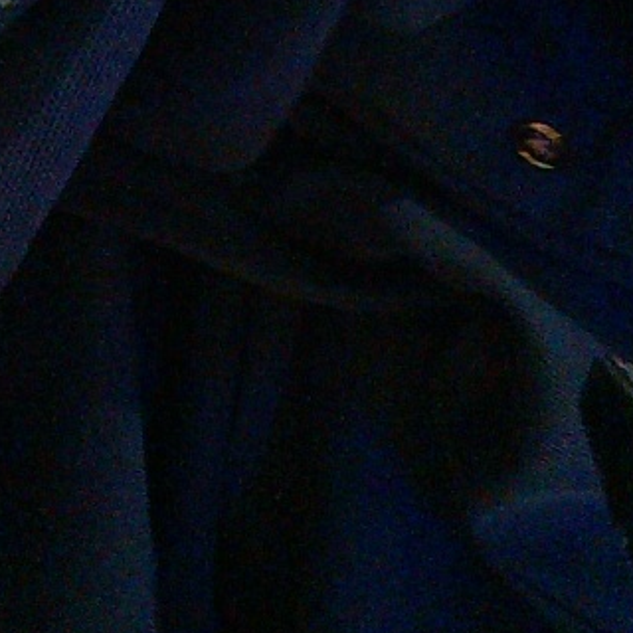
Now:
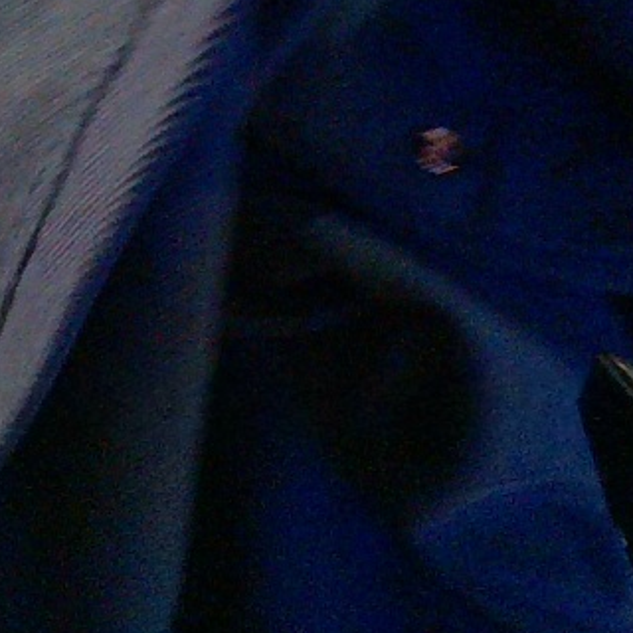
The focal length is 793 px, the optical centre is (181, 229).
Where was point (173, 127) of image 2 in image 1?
moved
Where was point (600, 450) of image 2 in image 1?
on the gripper
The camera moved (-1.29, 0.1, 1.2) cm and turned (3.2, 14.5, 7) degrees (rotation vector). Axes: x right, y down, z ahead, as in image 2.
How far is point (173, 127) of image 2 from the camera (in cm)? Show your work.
Same point in image 1: it moved, so can't triangulate
Estimated depth ~ 7.0 cm
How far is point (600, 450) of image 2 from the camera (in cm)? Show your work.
Same point in image 1: it moves with the camera, so can't triangulate
Estimated depth ~ 9.4 cm
